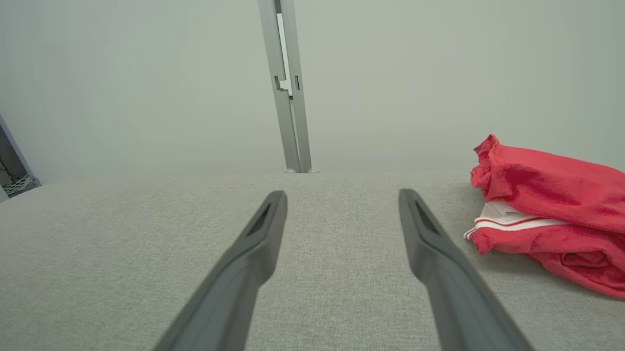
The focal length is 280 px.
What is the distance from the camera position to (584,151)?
661 millimetres

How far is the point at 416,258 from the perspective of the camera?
0.272 feet

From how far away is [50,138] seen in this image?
983 mm

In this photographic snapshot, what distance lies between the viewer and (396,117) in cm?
72.0

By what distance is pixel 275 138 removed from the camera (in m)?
0.82

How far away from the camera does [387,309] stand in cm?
24.2

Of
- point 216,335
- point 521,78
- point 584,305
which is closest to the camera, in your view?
point 216,335

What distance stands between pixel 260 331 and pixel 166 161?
0.83 meters

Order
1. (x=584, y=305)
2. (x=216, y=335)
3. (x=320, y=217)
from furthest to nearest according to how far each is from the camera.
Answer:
1. (x=320, y=217)
2. (x=584, y=305)
3. (x=216, y=335)

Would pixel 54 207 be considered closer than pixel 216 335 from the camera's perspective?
No

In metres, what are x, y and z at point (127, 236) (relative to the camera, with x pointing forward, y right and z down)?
(0.379, -0.238, 0.080)

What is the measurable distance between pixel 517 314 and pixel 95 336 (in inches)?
14.41

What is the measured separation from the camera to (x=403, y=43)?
64.1 cm

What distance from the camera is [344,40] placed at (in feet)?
2.18

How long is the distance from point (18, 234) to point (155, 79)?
1.725ft

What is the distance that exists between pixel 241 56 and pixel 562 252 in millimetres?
744

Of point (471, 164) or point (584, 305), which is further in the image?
point (471, 164)

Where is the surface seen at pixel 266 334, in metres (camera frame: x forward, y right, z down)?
(0.236, -0.037, 0.133)

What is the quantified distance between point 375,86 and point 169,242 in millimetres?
564

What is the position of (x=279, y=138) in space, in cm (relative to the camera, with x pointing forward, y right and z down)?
(81.5, -9.1, -10.6)

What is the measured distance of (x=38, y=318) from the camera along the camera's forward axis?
0.915ft

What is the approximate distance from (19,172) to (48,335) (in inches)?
46.51

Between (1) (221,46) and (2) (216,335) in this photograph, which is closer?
(2) (216,335)
